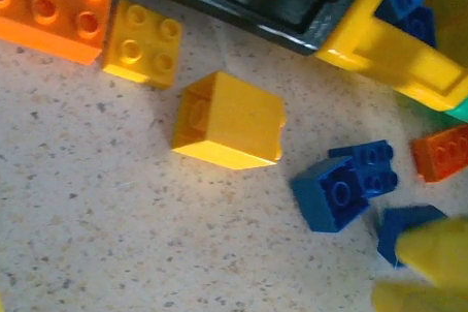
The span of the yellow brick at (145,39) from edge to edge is 3.2 centimeters.
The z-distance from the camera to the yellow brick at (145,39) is 17.6 centimeters.
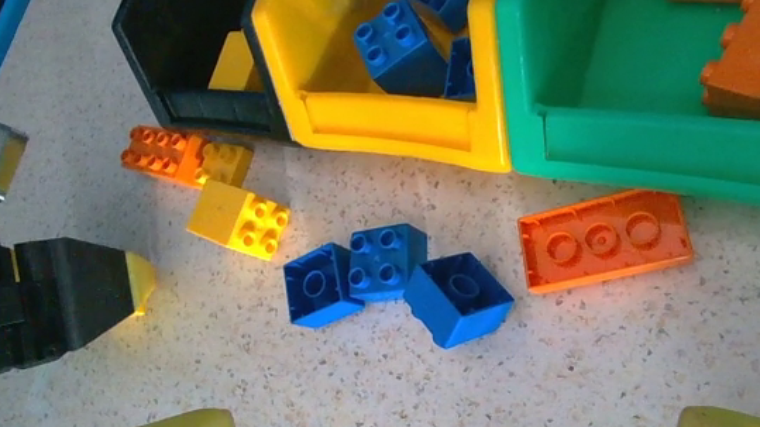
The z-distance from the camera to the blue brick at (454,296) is 22.4 centimeters.
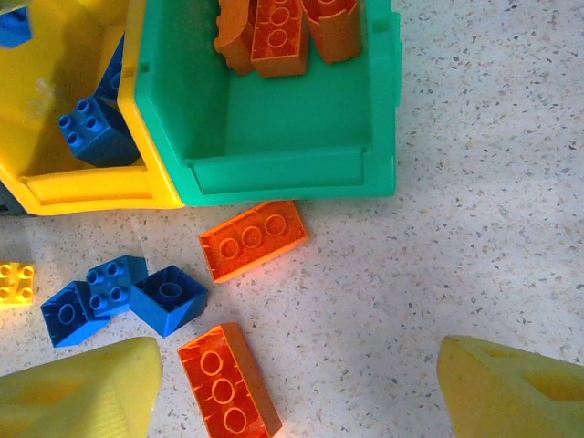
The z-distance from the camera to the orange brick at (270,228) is 21.4 centimeters.
